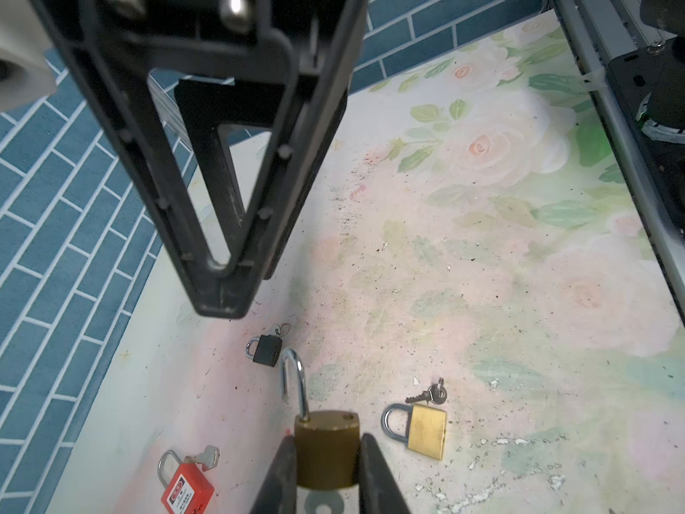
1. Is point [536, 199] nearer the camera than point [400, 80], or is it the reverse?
Point [536, 199] is in front.
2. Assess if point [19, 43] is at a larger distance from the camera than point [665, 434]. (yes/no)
no
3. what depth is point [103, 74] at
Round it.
Roughly 6 cm.
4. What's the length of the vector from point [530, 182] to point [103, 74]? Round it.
~36 cm
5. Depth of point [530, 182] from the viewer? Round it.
Somewhere near 32 cm.
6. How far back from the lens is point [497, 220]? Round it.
The depth is 31 cm.
